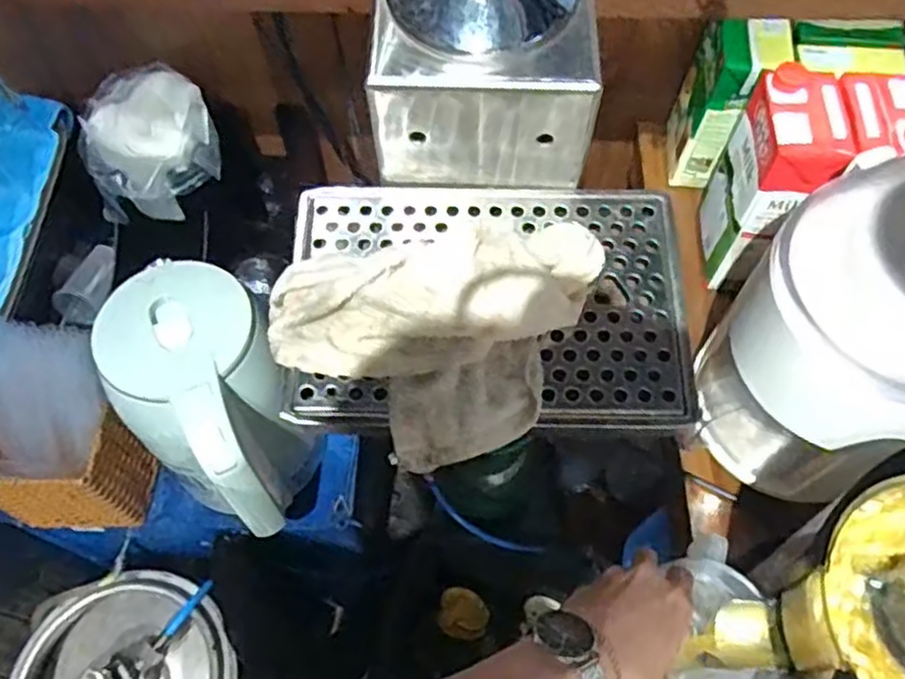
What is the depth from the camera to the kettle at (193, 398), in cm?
67.2
